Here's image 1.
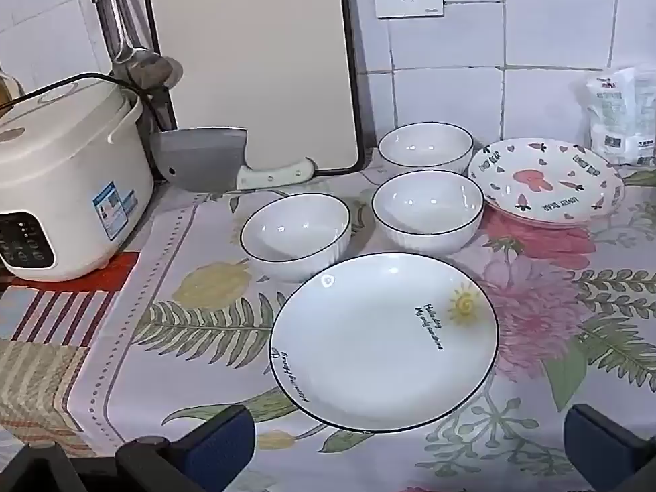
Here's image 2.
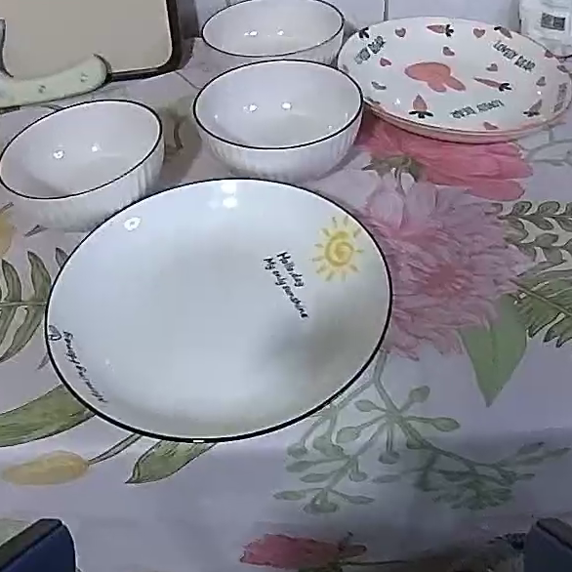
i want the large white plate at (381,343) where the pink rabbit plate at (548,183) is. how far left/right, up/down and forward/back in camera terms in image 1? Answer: Right by 21.2 cm; up by 19.1 cm; forward by 15.9 cm
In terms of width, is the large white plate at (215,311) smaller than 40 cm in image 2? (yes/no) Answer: Yes
